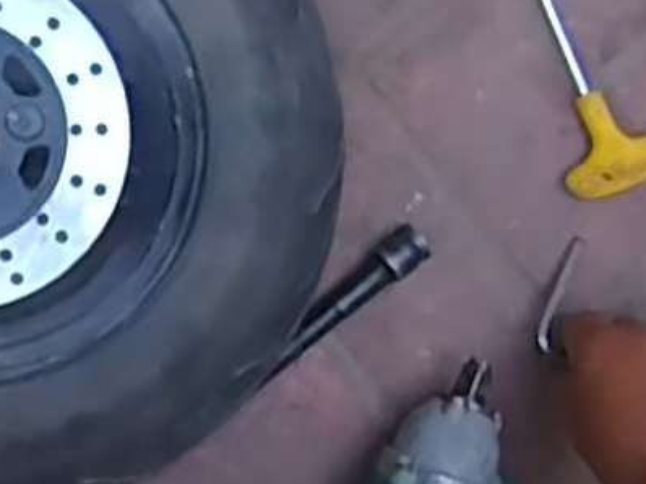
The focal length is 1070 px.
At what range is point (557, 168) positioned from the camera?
60.4cm

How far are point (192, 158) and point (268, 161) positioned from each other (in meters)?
0.04

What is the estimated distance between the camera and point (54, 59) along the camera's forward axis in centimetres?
46.6

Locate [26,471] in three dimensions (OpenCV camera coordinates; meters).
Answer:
(-0.133, 0.103, 0.474)

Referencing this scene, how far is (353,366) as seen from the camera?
1.925 ft

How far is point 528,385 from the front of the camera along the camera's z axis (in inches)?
23.48

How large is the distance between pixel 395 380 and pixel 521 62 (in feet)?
0.62

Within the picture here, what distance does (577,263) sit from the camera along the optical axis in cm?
60.6

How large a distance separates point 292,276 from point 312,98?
8.4cm

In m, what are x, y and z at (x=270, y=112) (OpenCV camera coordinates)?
(-0.024, -0.059, 0.495)

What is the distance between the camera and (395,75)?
1.953ft

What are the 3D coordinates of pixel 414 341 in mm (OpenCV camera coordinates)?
(50, 55, 592)

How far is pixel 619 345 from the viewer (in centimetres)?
52.4

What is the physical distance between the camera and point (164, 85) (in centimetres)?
50.1

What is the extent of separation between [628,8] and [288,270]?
0.872ft

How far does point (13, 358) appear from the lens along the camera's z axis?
0.49 meters

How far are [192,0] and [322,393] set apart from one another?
22.1 cm

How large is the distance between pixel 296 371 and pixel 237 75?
0.562 ft
